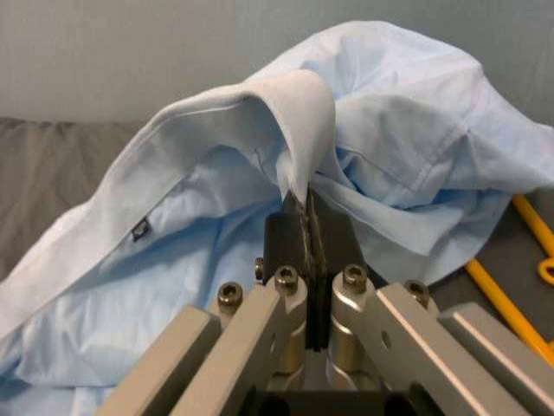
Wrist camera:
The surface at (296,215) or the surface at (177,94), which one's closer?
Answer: The surface at (296,215)
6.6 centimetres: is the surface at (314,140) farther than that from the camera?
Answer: Yes
